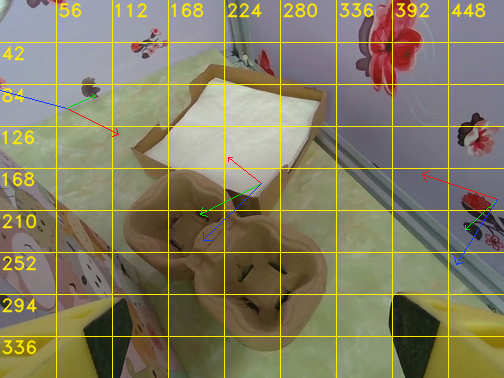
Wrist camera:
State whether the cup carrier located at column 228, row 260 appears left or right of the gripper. Left, I think.
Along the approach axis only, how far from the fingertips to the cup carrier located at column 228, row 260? About 16.9 centimetres.
